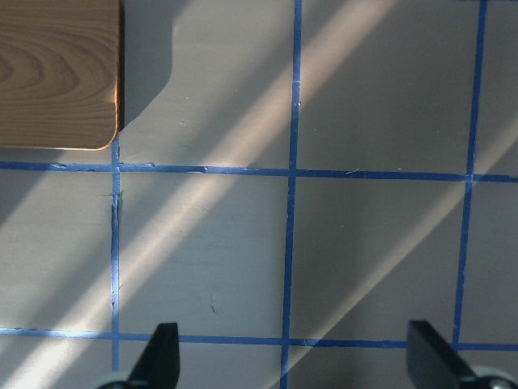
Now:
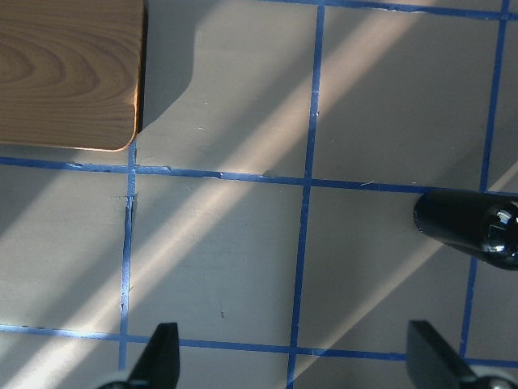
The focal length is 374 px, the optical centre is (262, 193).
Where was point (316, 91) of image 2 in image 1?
[296, 80]
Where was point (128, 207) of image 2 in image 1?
[114, 205]
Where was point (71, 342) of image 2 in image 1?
[64, 342]
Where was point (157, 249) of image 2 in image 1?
[145, 246]
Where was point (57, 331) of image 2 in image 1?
[49, 332]
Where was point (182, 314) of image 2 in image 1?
[173, 310]
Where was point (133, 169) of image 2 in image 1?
[118, 167]
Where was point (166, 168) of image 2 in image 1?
[150, 164]
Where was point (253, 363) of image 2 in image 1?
[246, 356]
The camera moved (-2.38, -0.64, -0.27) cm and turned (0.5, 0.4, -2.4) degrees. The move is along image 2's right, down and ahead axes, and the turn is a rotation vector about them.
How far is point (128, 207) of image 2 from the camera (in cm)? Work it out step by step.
Same point in image 1: (114, 205)
Lens distortion: small
With the camera's turn undone = (114, 205) rotated by (-0.5, -0.4, 2.4) degrees = (110, 202)
Disparity in x = 110 - 128 = -18 px
Pixels from centre = 110 - 262 = -152 px
Depth = (focal length · move right - pixels from centre · move ahead) / disparity = (374 · (-2.38) - (-152) · (-0.27)) / (-18) = (-890.12 - 41.04) / (-18) = -931.16 / (-18) = 51.7 cm
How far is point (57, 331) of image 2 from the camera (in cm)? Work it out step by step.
Same point in image 1: (49, 332)
Lens distortion: small
With the camera's turn undone = (49, 332) rotated by (-0.5, -0.4, 2.4) degrees = (39, 327)
Disparity in x = 39 - 57 = -18 px
Pixels from centre = 39 - 262 = -223 px
Depth = (focal length · move right - pixels from centre · move ahead) / disparity = (374 · (-2.38) - (-223) · (-0.27)) / (-18) = (-890.12 - 60.21) / (-18) = -950.33 / (-18) = 52.8 cm
